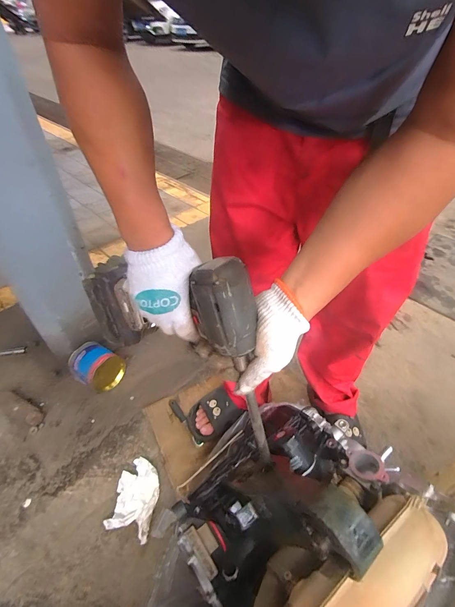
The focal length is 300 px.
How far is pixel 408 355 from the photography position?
1071 mm

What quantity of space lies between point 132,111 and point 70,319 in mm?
712

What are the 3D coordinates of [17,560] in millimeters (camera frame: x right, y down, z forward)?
(-463, 565, 656)

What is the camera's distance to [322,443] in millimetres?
606

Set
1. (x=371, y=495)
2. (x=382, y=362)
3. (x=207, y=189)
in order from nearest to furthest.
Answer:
(x=371, y=495) → (x=382, y=362) → (x=207, y=189)

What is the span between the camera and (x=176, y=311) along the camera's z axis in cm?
36.2

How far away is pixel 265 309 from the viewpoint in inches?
14.52

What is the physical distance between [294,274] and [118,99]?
282mm

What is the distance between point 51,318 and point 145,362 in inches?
12.44

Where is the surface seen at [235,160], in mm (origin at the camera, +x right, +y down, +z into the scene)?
(12, -233, 486)

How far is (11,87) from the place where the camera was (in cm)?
56.0

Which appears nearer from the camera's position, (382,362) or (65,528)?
(65,528)

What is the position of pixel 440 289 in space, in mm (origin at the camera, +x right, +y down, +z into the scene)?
(926, -60, 1296)

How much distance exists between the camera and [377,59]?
0.210m

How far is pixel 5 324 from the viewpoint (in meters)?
1.091

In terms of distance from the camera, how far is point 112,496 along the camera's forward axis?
743 millimetres

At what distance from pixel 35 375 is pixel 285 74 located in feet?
3.442

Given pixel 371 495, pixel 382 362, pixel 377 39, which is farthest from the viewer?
pixel 382 362

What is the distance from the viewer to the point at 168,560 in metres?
0.613

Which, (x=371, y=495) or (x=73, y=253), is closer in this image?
(x=371, y=495)

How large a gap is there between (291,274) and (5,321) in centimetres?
116.7

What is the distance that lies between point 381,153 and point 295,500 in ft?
1.273

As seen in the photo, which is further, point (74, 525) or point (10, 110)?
point (74, 525)
